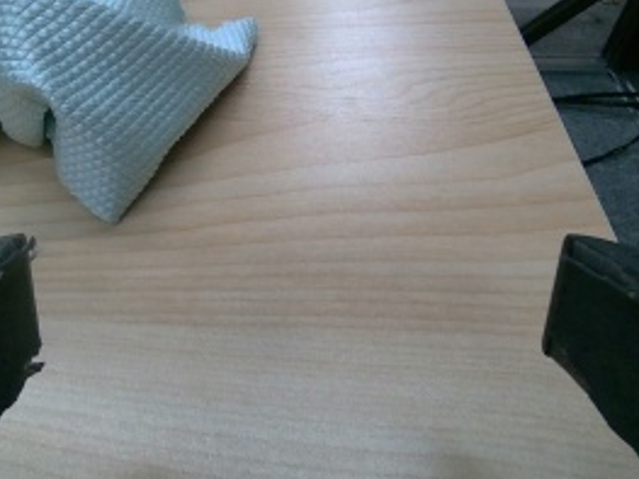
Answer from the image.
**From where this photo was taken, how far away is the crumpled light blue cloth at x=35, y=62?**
13.4 centimetres.

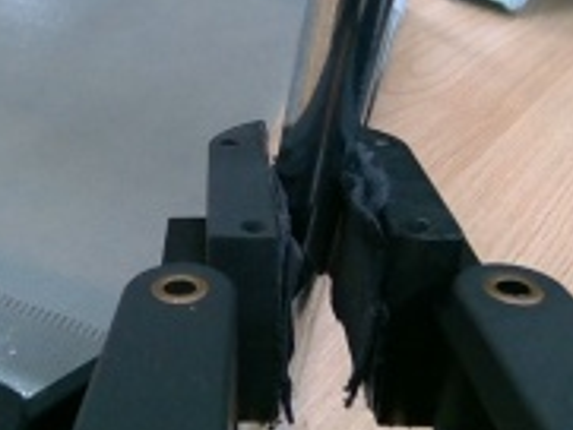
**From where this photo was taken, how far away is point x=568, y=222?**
24.7 centimetres.

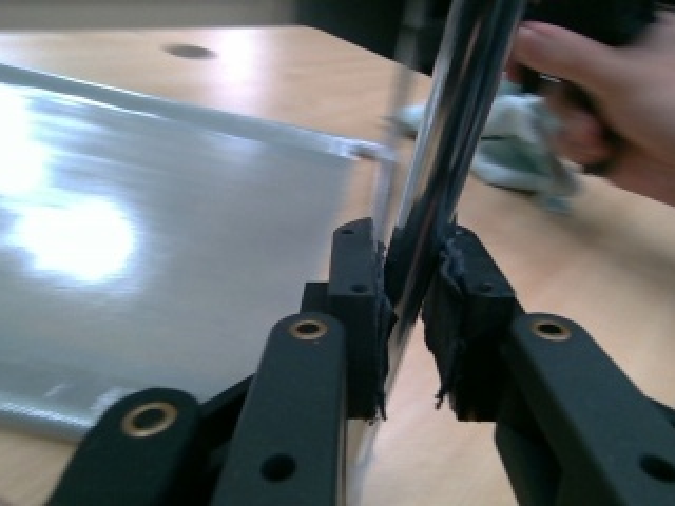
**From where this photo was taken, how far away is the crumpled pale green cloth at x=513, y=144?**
35.3 centimetres.

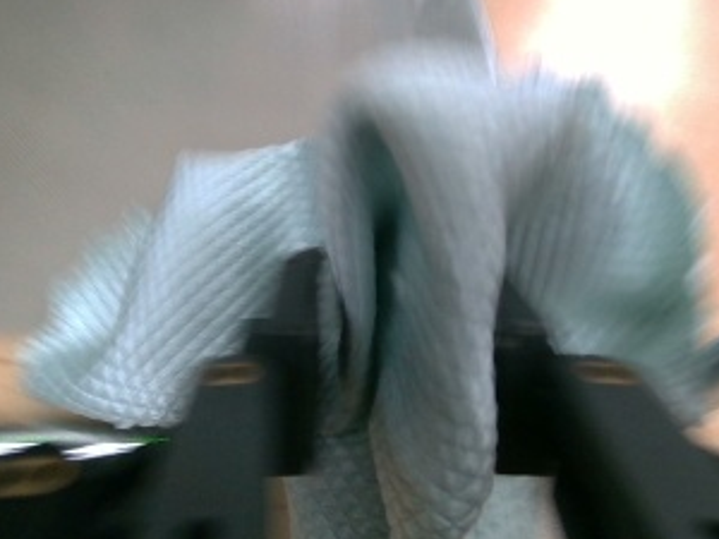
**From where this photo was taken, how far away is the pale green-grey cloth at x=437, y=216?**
7.7 centimetres.

